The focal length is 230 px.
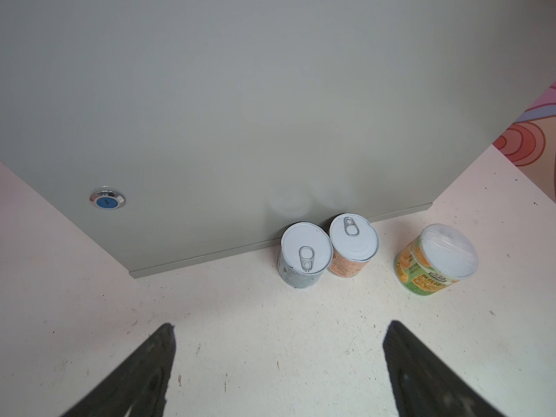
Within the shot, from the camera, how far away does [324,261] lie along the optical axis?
32.5 cm

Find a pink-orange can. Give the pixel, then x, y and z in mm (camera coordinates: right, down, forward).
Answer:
[353,242], at (111, 45, 343)

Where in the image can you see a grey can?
(304, 253)

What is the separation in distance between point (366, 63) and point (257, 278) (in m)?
0.294

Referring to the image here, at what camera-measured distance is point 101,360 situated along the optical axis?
11.60 inches

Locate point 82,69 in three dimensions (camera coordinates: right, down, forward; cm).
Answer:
(-11.2, -7.5, 13.3)

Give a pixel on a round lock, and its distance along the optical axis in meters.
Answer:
[106, 199], 0.213 meters

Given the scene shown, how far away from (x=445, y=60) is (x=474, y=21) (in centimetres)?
2.8

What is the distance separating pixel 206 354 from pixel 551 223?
68.7cm

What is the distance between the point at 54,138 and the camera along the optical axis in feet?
0.523

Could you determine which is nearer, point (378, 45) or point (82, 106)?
point (82, 106)

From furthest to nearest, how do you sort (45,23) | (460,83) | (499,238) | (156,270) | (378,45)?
(499,238), (156,270), (460,83), (378,45), (45,23)

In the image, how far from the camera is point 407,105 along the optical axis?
0.228 metres

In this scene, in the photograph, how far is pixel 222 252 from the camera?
362 millimetres

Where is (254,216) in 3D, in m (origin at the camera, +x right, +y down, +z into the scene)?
(-0.030, 0.009, 0.310)

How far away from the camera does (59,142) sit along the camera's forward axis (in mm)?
163

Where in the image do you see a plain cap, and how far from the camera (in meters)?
(436, 256), 0.315 meters

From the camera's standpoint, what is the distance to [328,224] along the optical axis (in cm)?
39.4

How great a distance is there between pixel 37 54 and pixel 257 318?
0.323 m

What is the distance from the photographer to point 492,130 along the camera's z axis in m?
0.309

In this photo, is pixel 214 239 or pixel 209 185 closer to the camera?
pixel 209 185
